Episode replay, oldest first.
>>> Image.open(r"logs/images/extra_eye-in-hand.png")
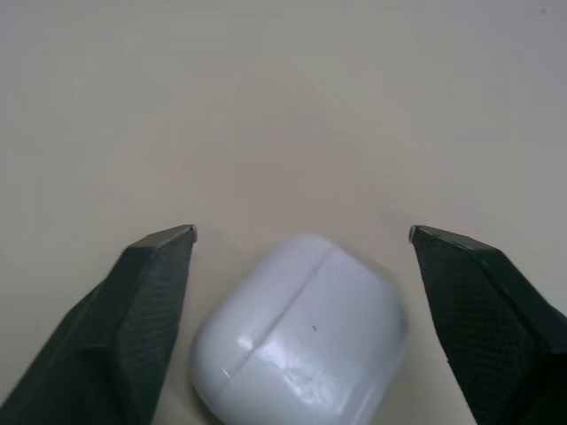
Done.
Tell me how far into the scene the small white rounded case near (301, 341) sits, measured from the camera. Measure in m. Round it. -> 0.08m
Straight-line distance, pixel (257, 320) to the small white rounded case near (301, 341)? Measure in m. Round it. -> 0.01m
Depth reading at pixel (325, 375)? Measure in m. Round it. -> 0.08m
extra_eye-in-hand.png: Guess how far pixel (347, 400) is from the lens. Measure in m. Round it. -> 0.07m
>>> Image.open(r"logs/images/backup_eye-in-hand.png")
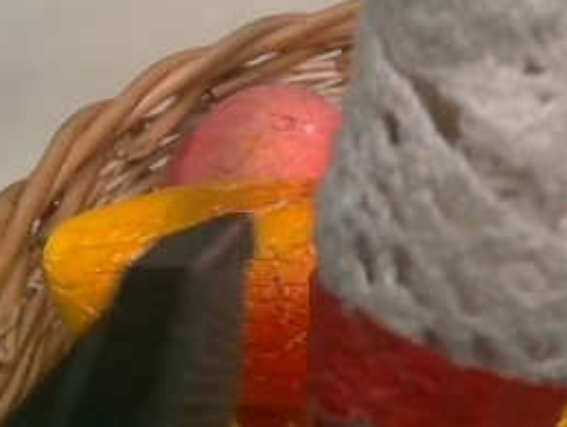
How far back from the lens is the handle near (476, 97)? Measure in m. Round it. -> 0.06m
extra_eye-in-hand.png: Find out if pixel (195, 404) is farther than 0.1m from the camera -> nope
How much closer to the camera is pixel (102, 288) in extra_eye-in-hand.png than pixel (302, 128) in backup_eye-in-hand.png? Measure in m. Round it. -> 0.15m
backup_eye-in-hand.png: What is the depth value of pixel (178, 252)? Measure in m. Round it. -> 0.09m
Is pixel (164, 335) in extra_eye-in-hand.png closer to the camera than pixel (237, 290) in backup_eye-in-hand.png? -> yep
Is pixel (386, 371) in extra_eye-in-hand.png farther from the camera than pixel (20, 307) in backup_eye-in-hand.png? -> nope
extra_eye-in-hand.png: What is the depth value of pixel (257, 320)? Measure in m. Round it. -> 0.08m
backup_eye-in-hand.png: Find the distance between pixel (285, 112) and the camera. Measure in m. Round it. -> 0.21m
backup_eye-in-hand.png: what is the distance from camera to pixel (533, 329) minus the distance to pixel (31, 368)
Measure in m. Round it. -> -0.11m
